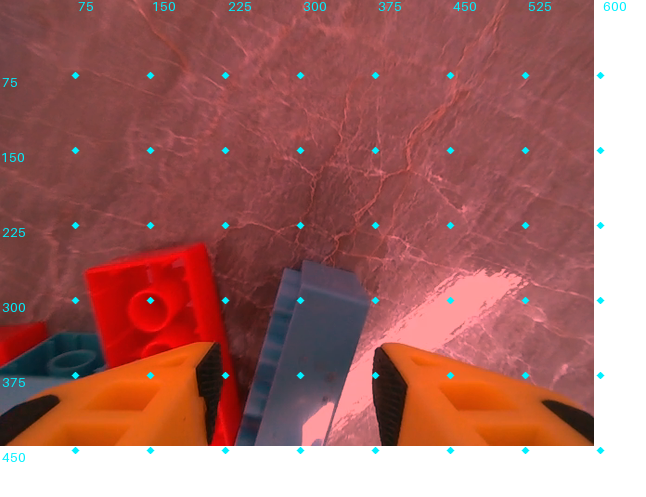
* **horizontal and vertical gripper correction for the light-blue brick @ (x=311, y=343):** right 4 mm, then up 0 mm
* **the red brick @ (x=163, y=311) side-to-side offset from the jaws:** left 41 mm
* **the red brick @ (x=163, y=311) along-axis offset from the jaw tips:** 19 mm
